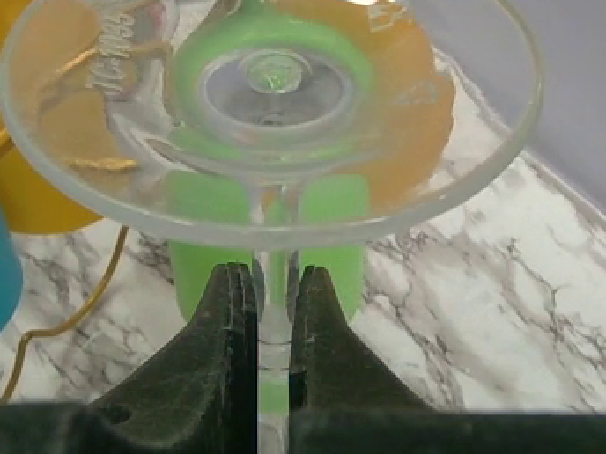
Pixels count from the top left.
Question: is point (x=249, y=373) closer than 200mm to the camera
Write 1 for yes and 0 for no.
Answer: 1

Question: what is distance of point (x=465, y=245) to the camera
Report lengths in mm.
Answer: roughly 560mm

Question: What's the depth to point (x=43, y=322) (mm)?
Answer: roughly 471mm

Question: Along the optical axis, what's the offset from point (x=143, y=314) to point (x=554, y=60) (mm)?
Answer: roughly 93mm

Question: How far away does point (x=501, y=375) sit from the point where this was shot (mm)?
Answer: roughly 496mm

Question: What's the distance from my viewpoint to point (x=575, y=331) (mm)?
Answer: roughly 526mm

